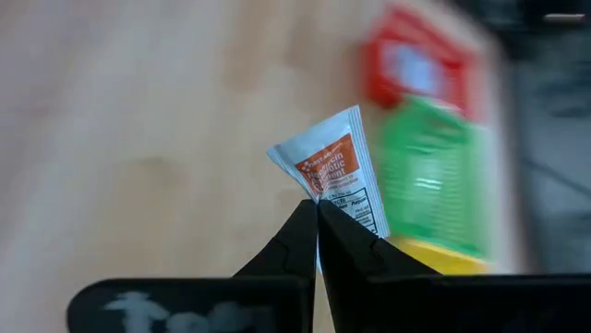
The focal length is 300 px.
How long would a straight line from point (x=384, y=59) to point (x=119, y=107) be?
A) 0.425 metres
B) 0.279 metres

B

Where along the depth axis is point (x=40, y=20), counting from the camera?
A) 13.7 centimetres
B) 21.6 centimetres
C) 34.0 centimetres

B

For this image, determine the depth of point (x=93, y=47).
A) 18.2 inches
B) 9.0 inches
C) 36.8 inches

B

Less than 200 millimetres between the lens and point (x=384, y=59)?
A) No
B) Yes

A

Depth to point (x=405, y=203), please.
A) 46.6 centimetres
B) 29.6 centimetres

B

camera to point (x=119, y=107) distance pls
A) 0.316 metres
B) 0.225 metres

B

